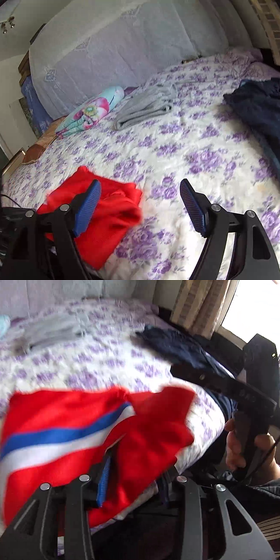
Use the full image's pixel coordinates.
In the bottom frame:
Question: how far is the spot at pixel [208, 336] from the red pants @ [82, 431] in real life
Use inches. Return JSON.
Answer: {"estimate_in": 34.6}

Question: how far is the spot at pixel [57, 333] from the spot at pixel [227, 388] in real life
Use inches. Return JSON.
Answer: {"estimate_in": 17.5}

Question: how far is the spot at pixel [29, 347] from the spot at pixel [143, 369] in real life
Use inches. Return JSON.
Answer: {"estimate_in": 13.7}

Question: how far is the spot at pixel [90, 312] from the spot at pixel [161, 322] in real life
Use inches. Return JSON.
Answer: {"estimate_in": 17.7}

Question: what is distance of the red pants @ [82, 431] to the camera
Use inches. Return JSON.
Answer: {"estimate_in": 5.9}

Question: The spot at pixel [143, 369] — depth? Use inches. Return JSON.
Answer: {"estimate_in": 12.2}

